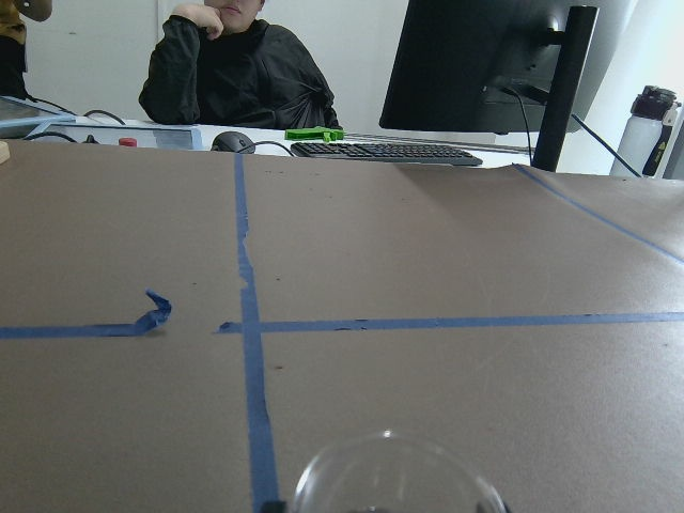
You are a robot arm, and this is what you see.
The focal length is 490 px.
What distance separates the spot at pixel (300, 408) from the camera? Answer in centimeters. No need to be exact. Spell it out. twenty-three centimetres
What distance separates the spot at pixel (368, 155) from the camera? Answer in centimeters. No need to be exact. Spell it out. one hundred eight centimetres
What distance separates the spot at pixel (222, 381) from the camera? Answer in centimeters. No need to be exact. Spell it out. twenty-four centimetres
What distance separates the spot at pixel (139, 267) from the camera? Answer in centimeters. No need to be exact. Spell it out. thirty-three centimetres
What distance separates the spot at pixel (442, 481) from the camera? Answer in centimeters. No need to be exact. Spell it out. twenty centimetres
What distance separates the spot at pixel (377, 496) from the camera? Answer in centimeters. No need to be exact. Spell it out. nineteen centimetres
